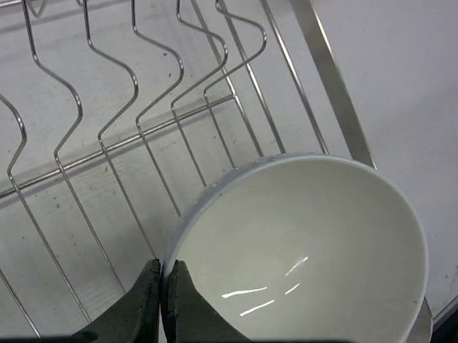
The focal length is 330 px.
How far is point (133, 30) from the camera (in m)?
0.265
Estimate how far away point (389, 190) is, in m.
0.142
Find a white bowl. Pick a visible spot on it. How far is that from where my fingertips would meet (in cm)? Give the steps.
Where the fingertips would meet: at (172, 261), depth ≈ 14.8 cm
White bowl: at (303, 246), depth ≈ 18.3 cm
Ahead = object depth - fingertip depth = 18.3 - 14.8 = 3.5 cm
Right of the fingertips ≈ 7.0 cm
Down from the fingertips ≈ -0.3 cm
Total distance = sqrt(ahead^2 + right^2 + down^2) = sqrt(3.5^2 + 7.0^2 + (-0.3)^2) = 7.8 cm
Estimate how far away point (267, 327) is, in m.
0.181
